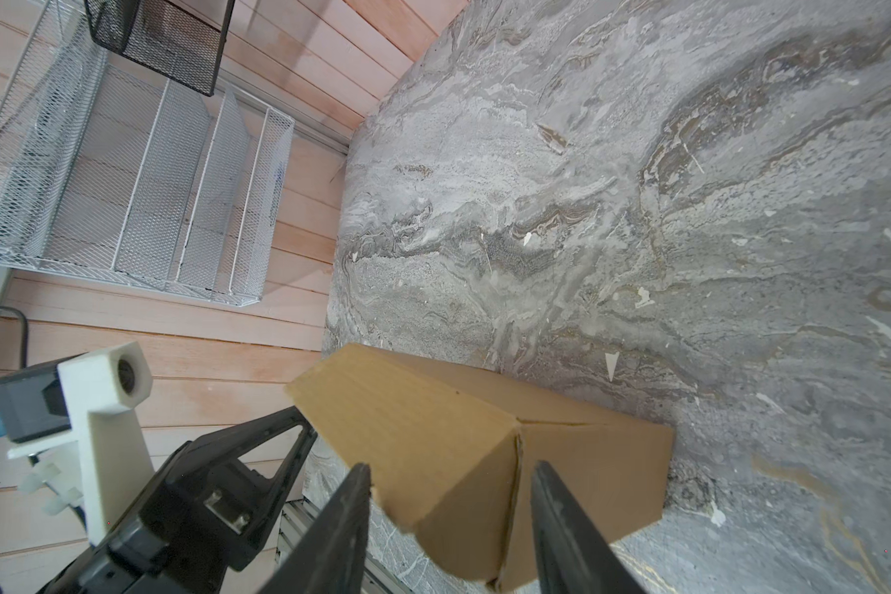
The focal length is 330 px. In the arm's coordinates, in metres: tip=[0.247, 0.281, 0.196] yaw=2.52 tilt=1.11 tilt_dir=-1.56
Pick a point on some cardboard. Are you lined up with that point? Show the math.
Cardboard: pixel (450, 429)
Spot straight below the gripper: (460, 477)
Gap right in the image ~ -0.013 m
Gap up in the image ~ 0.011 m
Image right, in the arm's axes = (cos(yaw), sin(yaw)) = (cos(2.52), sin(2.52)) = (-0.813, 0.582)
Image up, in the arm's axes = (-sin(yaw), cos(yaw)) = (-0.582, -0.813)
Move = gap right * image right + gap up * image up = -0.013 * (-0.813, 0.582) + 0.011 * (-0.582, -0.813) = (0.004, -0.017) m
Goal = tip + move = (0.247, 0.281) + (0.004, -0.017) = (0.251, 0.264) m
Length of the move = sqrt(0.004**2 + (-0.017)**2) = 0.017 m
Lined up (within 0.02 m)? 0.017 < 0.02, so yes
